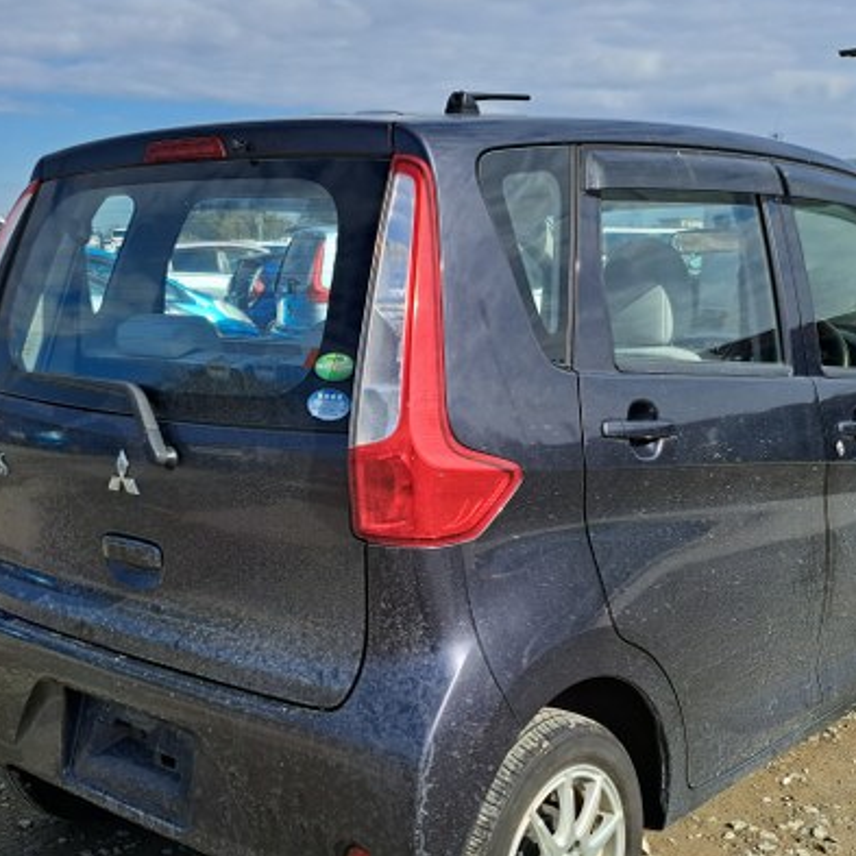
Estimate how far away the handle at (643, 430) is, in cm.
199.4
